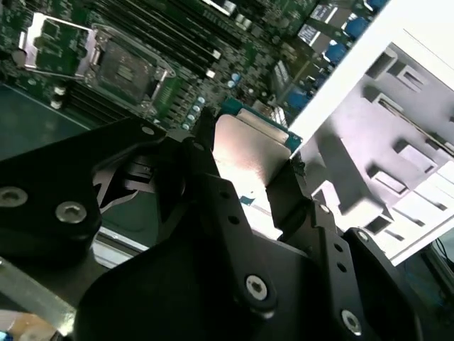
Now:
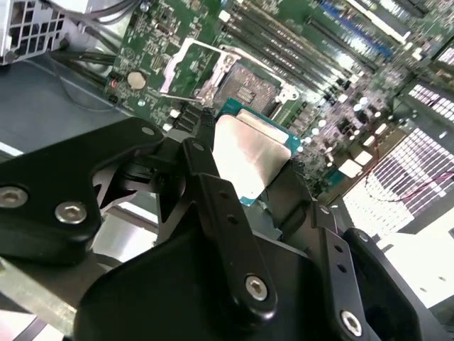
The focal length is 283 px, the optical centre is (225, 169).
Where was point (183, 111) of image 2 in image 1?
[69, 89]
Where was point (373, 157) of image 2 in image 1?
hidden
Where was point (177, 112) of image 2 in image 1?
[61, 90]
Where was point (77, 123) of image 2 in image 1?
out of view
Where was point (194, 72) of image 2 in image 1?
[75, 51]
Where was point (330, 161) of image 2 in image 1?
hidden
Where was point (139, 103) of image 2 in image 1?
[29, 82]
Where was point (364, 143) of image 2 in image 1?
hidden
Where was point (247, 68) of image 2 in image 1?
[121, 46]
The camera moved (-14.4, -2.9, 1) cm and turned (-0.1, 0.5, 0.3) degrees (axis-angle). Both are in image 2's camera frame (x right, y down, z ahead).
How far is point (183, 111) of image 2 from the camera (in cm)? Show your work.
In image 1: (69, 89)
Lens distortion: small
Corrected for the turn = (69, 89) rotated by (0.1, -0.5, -0.3) degrees = (65, 89)
Disparity in x = 65 - 183 = -118 px
Pixels from centre = 65 - 225 = -160 px
Depth = (focal length * move right - pixels from centre * move ahead) / disparity = (283 * (-14.4) - (-160) * 1) / (-118) = (-4075.2 - (-160)) / (-118) = -3915.2 / (-118) = 33.2 cm
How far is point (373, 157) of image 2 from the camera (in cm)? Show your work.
In image 1: hidden, so can't triangulate
Depth by eye: about 32.3 cm
